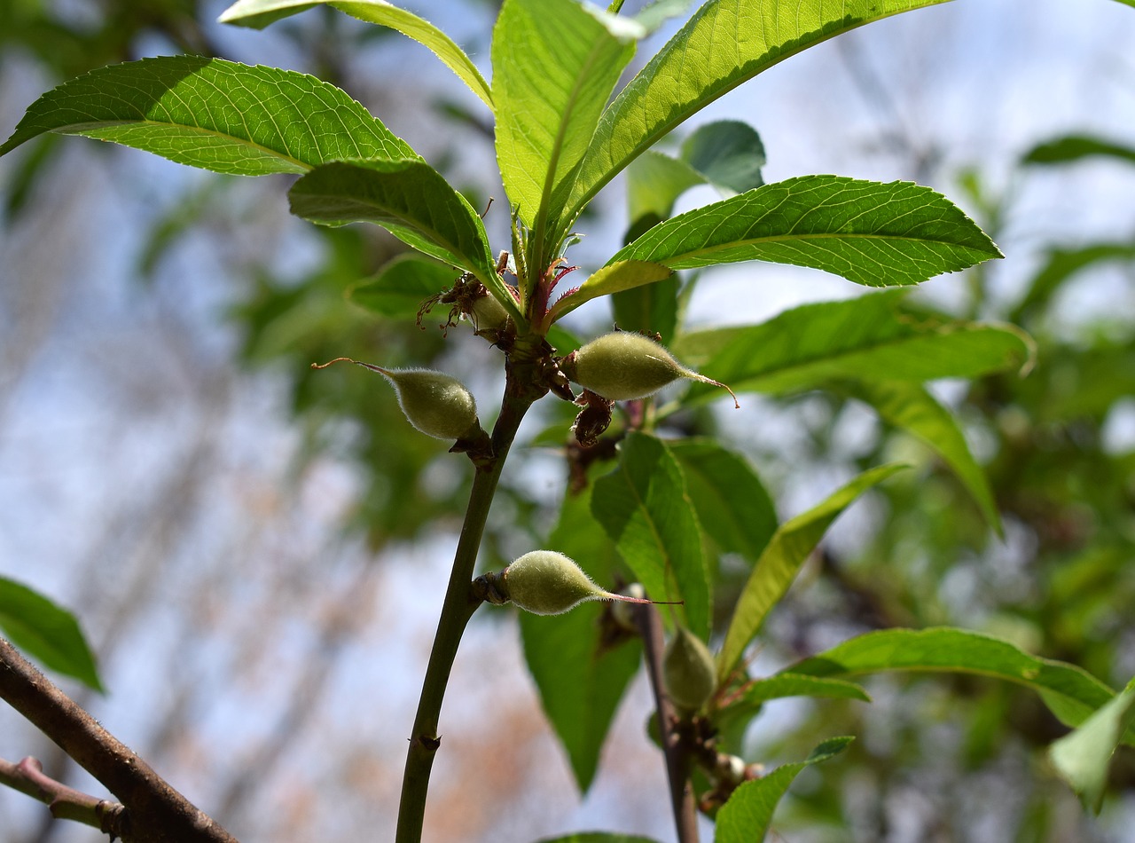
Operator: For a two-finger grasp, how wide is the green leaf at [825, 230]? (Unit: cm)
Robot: about 1.4 centimeters
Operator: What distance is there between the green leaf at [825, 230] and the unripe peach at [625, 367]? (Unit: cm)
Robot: about 3.9 centimeters
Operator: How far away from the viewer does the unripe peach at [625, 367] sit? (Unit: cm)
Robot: about 18.6 centimeters
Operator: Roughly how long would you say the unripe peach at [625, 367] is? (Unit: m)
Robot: about 0.024 meters
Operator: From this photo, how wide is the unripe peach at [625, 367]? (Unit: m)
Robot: about 0.010 meters
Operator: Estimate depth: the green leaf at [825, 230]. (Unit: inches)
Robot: about 7.8 inches
